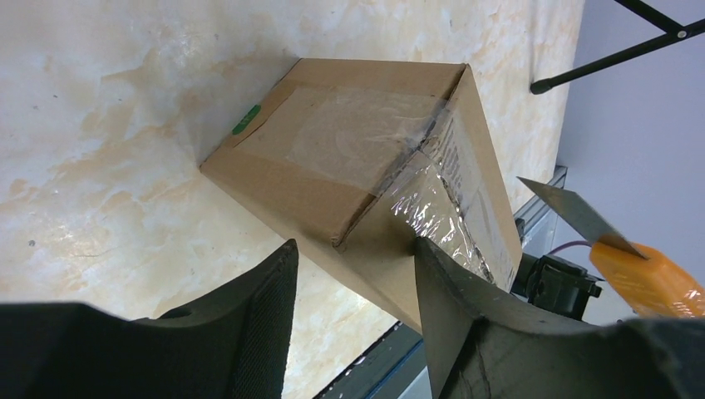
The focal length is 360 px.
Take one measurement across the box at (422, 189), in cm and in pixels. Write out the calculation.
Real size ≈ 19.6 cm
Opposite edges: (283, 77), (517, 266)
Size in pixels = √((517 - 283)² + (266 - 77)²) = 301 px
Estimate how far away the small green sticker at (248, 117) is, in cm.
21.8
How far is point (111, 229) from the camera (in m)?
0.178
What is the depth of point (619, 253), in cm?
11.2
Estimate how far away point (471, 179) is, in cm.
16.6
